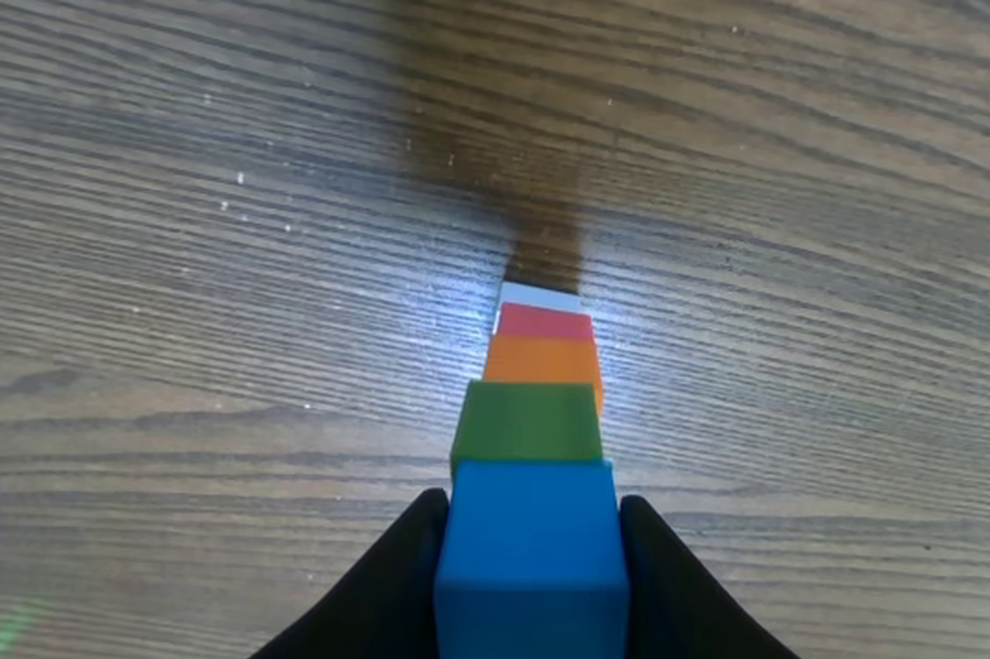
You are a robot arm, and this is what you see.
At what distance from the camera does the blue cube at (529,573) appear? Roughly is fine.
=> 0.08 m
